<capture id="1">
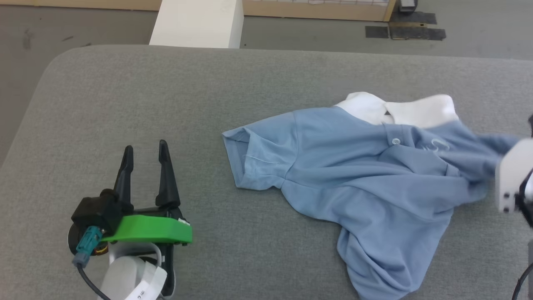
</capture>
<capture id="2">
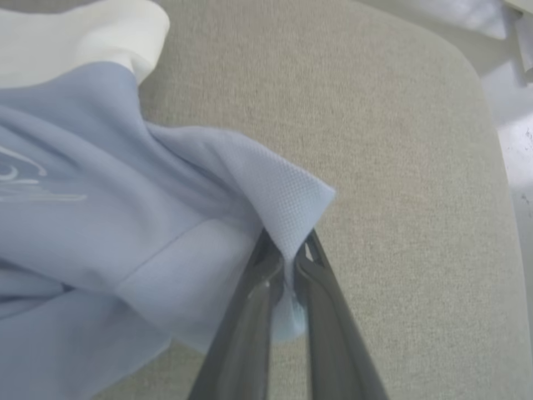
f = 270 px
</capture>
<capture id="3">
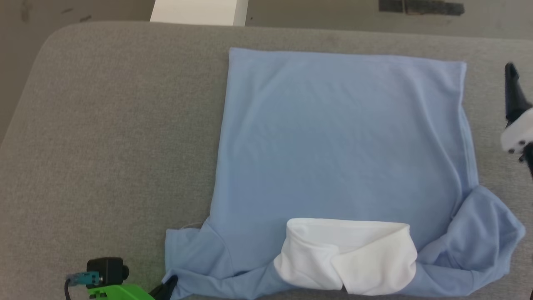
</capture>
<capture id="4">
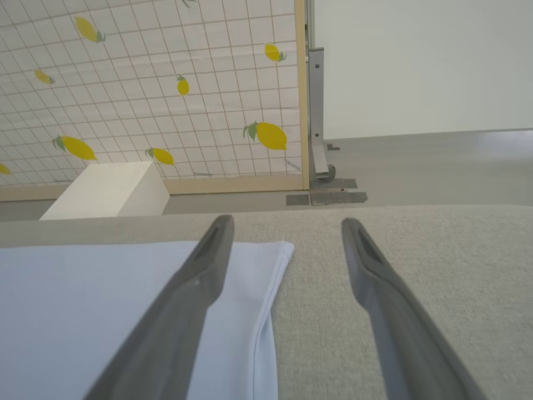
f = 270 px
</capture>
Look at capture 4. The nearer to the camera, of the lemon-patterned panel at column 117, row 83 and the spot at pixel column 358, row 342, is the spot at pixel column 358, row 342.
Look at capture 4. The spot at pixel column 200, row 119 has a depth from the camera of 75 cm.
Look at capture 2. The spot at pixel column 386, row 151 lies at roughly 21 cm from the camera.
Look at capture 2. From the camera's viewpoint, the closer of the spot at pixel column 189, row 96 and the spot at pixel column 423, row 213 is the spot at pixel column 189, row 96.
